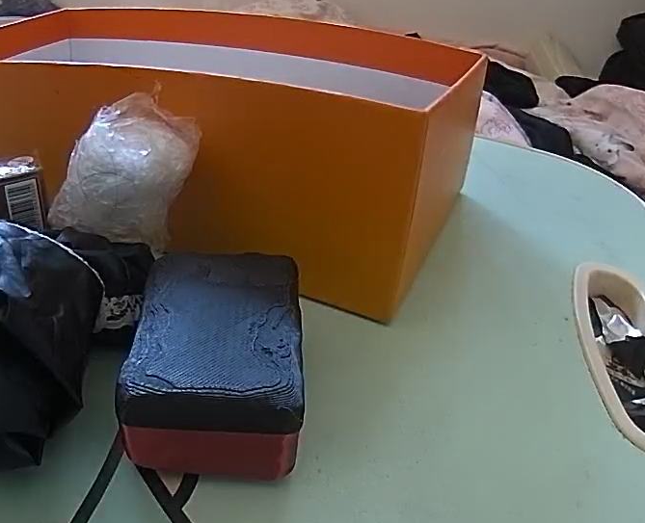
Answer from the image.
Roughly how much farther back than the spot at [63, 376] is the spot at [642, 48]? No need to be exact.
Depth-wise, the spot at [642, 48] exceeds the spot at [63, 376] by 81 centimetres.
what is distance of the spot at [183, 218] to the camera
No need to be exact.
In camera coordinates, the spot at [183, 218] has a depth of 18 centimetres.
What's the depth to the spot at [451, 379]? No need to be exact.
The scene depth at the spot at [451, 379] is 17 centimetres.
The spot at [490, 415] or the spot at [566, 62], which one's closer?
Of the spot at [566, 62] and the spot at [490, 415], the shallower in depth is the spot at [490, 415].
